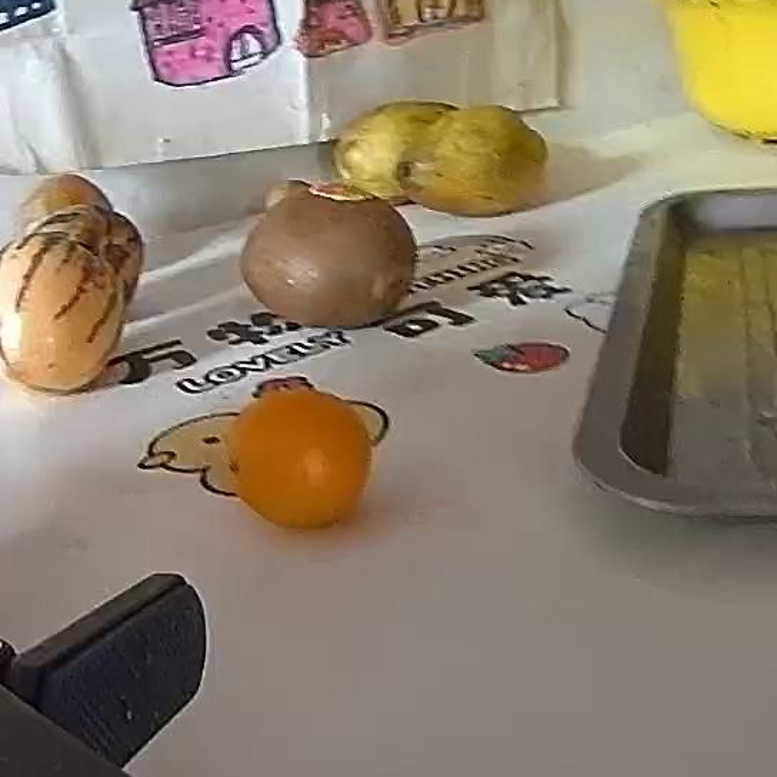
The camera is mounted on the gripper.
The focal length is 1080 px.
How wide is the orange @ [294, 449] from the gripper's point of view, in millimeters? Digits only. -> 34
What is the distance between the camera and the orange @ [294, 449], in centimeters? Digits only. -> 24.4
